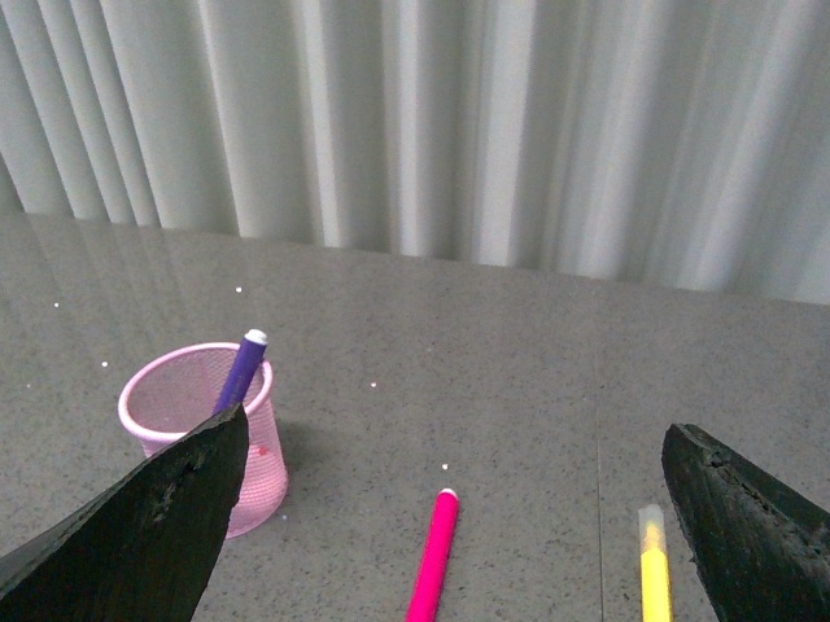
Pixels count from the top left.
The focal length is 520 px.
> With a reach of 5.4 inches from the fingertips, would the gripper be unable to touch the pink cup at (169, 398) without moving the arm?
Yes
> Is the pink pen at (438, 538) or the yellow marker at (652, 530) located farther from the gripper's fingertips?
yellow marker
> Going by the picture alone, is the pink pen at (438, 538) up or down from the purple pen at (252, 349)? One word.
down
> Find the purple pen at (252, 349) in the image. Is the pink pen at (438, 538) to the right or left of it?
right
